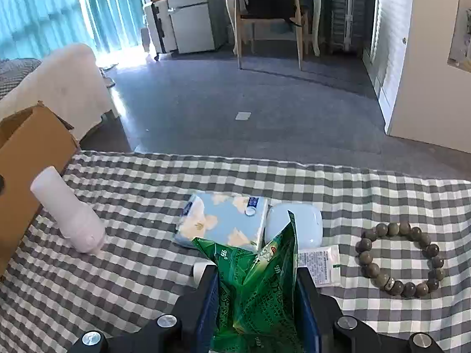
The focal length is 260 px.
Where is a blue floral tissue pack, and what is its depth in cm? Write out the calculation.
Location: (228, 219)
Endpoints: (180, 218), (264, 225)
Span in the image = sqrt((264 - 180)**2 + (225 - 218)**2) = 84 px
Real span ~ 7.4 cm
Depth = focal length * real span / span in the image = 260 * 7.4 / 84 = 22.9 cm
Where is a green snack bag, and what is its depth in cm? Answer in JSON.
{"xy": [255, 313], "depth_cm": 9.9}
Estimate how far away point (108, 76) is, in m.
2.20
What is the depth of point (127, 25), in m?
2.28
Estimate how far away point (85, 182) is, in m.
0.30
